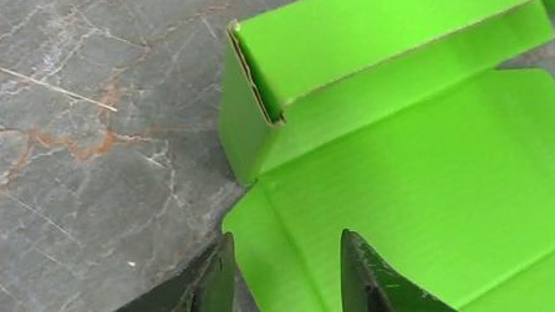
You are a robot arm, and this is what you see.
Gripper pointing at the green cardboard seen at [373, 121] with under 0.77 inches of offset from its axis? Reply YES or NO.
NO
